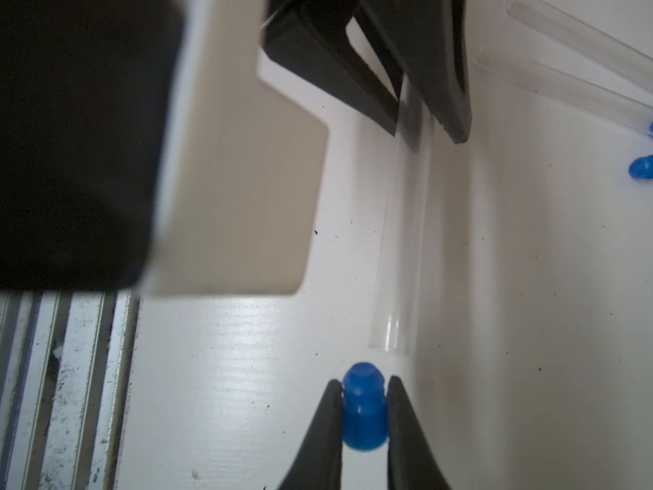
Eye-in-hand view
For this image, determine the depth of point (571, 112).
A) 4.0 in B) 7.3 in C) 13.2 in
B
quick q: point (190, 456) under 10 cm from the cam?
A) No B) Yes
A
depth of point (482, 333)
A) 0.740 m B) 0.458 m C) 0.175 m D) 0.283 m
C
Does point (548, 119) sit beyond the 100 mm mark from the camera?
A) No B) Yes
B
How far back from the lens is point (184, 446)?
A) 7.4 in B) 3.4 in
A
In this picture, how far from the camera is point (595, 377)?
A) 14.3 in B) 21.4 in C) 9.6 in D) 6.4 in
D
